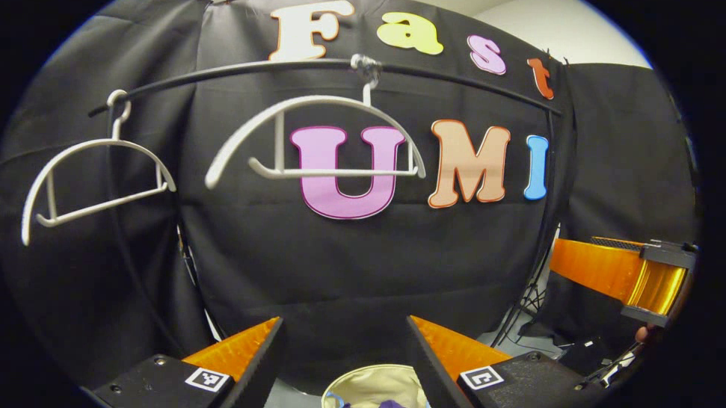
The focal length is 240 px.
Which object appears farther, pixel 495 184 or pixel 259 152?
pixel 495 184

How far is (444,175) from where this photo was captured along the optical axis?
68.6 centimetres

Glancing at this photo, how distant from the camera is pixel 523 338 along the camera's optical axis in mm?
1059

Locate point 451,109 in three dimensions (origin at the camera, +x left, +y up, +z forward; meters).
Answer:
(-0.288, 0.344, 0.675)

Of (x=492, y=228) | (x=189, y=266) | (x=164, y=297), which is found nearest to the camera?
(x=164, y=297)

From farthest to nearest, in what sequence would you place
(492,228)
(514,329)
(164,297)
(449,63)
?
(514,329)
(492,228)
(449,63)
(164,297)

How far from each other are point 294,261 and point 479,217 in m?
0.625

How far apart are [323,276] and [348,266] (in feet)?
0.270

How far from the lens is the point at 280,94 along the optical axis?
57.1cm

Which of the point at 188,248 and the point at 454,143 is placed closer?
the point at 188,248

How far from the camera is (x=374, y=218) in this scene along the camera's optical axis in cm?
68.1

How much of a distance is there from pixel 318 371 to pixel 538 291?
4.546 ft

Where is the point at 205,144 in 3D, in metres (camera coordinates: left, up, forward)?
(0.411, 0.186, 0.514)

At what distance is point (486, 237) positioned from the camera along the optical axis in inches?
30.56

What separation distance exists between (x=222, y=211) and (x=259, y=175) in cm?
14.7

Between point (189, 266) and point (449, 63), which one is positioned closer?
point (189, 266)

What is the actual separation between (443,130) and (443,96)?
5.55 inches

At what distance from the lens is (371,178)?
669 mm

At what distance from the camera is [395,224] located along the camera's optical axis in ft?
2.288

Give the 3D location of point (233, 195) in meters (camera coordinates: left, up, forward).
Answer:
(0.335, 0.029, 0.557)

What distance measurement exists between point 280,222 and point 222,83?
19.45 inches

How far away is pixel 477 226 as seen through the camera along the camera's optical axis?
30.02 inches

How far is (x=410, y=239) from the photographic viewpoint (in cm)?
71.3
